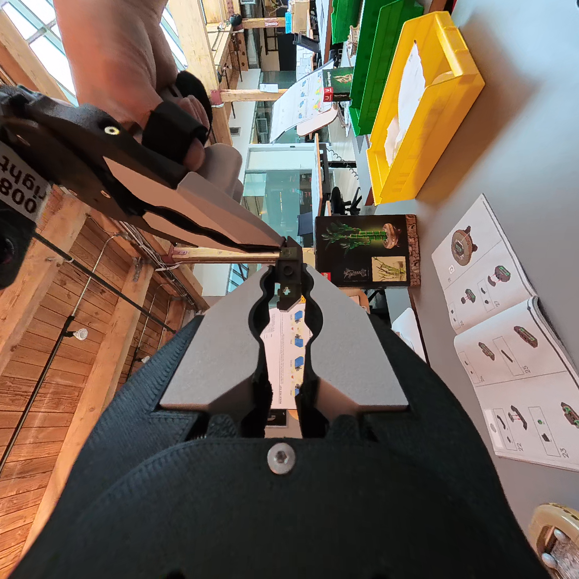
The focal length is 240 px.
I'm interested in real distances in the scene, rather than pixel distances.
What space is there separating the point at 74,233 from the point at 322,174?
2743 millimetres

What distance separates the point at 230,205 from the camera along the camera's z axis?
0.449ft

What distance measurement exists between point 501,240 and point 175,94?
18.04 inches

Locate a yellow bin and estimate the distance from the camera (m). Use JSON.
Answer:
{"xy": [423, 103], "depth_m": 0.419}

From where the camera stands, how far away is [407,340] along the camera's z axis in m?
0.675

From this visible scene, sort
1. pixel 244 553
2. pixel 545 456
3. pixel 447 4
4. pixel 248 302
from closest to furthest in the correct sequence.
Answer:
pixel 244 553 → pixel 248 302 → pixel 545 456 → pixel 447 4

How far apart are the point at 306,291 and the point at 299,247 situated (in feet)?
0.119

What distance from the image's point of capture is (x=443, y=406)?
2.49 inches

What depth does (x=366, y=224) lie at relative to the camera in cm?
64.0

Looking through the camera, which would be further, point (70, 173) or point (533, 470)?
point (533, 470)

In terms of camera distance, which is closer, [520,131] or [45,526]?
[45,526]

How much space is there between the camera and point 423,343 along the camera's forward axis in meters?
0.606

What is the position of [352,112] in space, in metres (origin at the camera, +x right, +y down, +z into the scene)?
(0.228, -0.636, 0.871)

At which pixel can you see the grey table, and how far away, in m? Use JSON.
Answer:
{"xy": [517, 156], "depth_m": 0.346}

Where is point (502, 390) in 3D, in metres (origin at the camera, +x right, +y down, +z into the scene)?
(0.325, 0.155, 0.371)

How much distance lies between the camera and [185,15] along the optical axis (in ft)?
15.016

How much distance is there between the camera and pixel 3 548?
203.1 cm

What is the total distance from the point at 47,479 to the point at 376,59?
156.81 inches

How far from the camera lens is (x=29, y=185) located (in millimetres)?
151
